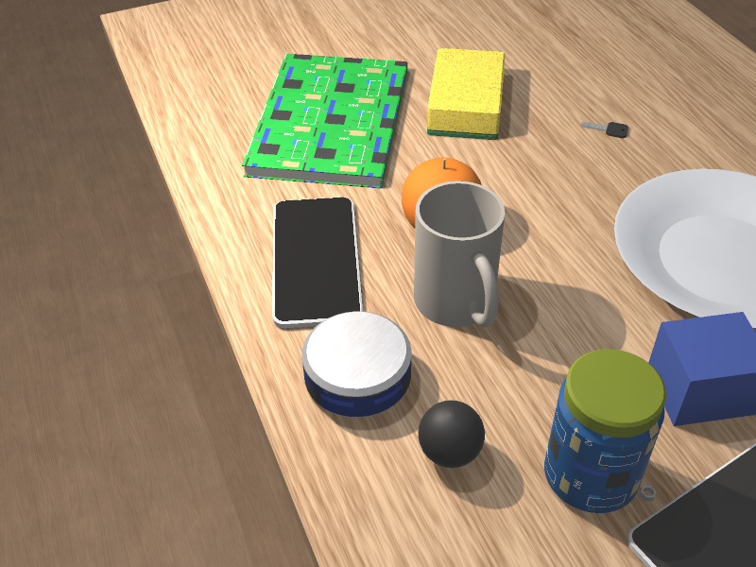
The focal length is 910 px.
Along the camera's viewing axis, the ball @ column 451, row 434 is 24.9 inches out.
The picture puts the phone @ column 314, row 261 at a depth of 31.7 inches.
A straight line from the phone @ column 314, row 261 to pixel column 352, row 475 would be 8.6 inches long.
The z-distance from the camera to pixel column 337, row 334 is 28.0 inches.
